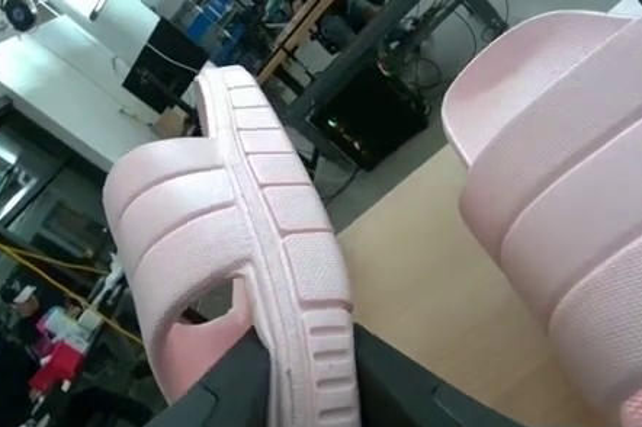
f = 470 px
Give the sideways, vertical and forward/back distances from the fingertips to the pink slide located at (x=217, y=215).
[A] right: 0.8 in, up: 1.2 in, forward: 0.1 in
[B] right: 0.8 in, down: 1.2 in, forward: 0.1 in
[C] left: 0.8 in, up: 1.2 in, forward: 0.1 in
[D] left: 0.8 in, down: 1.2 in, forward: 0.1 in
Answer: [C]
